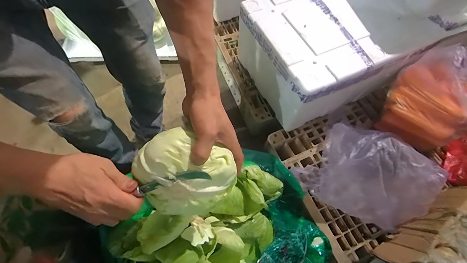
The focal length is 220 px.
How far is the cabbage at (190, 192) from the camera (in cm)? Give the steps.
Edge pixels: (131, 171), (236, 171)
True span ≈ 17.2 cm
Span in the image = 236 - 131 = 105 px
Depth = focal length * true span / span in the image = 220 * 17.2 / 105 = 36.0 cm
